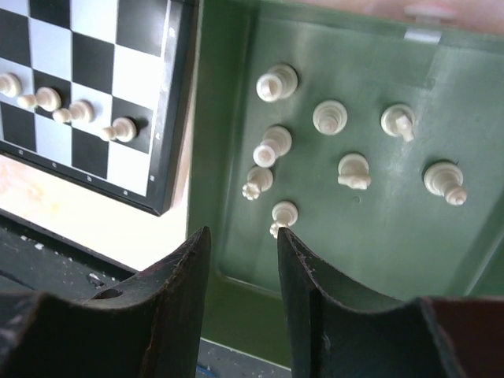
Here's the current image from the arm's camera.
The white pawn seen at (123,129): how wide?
20mm
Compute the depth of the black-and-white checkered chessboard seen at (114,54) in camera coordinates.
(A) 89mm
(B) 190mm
B
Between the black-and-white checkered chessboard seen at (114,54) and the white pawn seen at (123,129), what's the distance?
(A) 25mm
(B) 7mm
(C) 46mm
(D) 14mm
C
